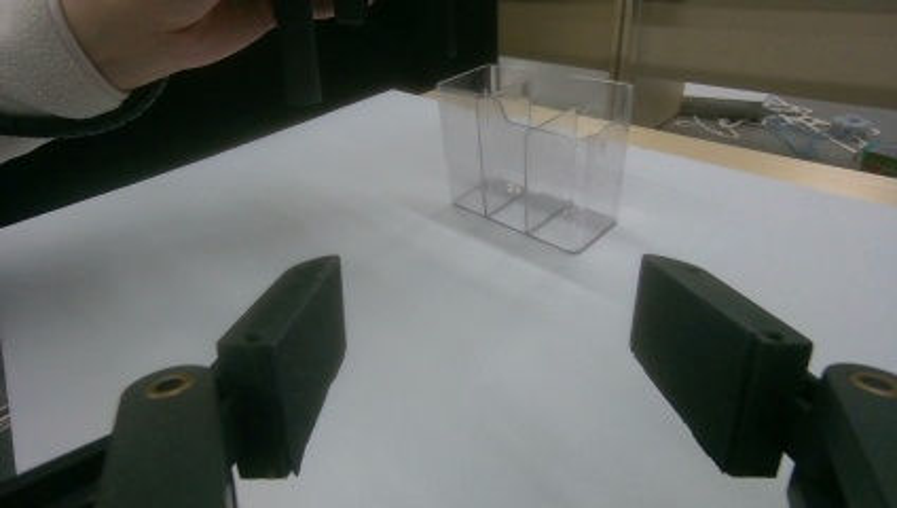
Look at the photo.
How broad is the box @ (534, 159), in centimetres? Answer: 13.4 cm
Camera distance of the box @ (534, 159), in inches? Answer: 11.9 in
